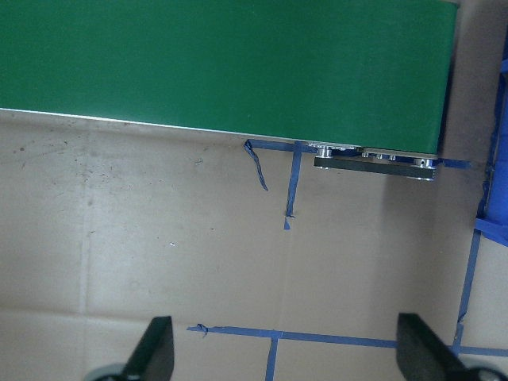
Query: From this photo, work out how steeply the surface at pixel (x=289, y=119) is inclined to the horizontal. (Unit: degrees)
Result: 1
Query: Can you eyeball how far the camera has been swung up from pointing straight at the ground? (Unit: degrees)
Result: 7
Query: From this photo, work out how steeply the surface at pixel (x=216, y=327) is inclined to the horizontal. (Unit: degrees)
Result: 0
